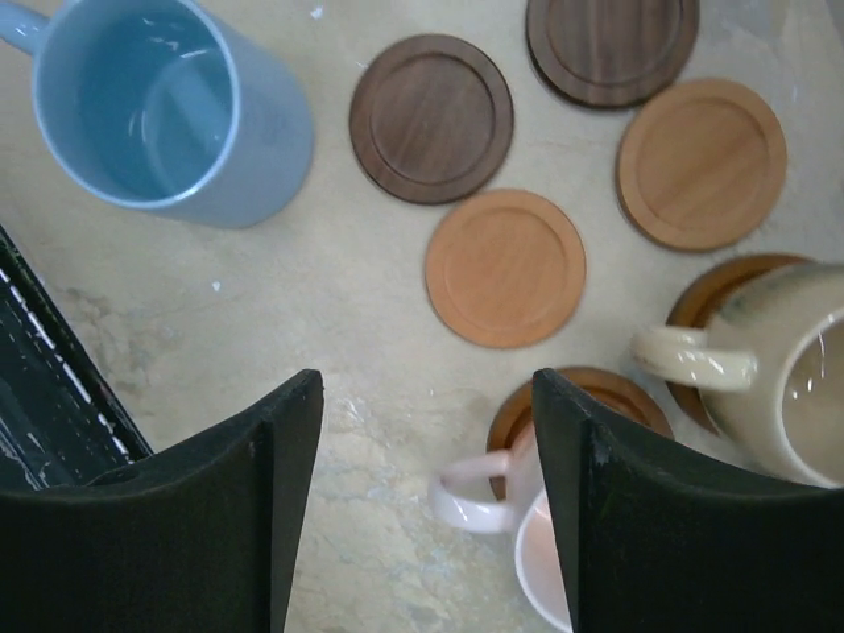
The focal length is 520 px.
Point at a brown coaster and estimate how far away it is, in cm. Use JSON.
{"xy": [431, 104], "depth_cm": 28.1}
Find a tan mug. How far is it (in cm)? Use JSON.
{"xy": [766, 359], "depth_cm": 21.0}
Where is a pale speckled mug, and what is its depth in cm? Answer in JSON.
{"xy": [522, 514], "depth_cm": 21.9}
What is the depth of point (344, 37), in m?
0.283
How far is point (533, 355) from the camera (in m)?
0.305
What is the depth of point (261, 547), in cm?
9.7
